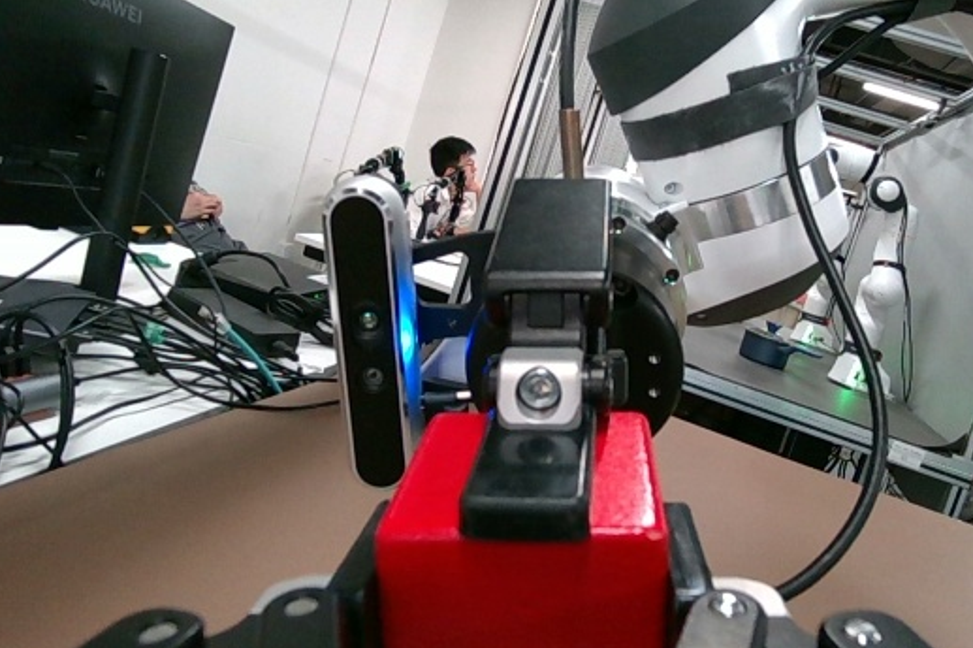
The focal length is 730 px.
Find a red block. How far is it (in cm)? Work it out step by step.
Location: (537, 624)
Endpoints: (377, 560), (667, 560)
Size in pixels = 667 - 377 = 290 px
Physical size ~ 4.4 cm
Distance from the camera = focal length * physical size / size in pixels = 730 * 4.4 / 290 = 11.1 cm
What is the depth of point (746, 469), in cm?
116.1
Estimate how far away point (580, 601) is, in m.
0.109
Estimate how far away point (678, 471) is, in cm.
104.9
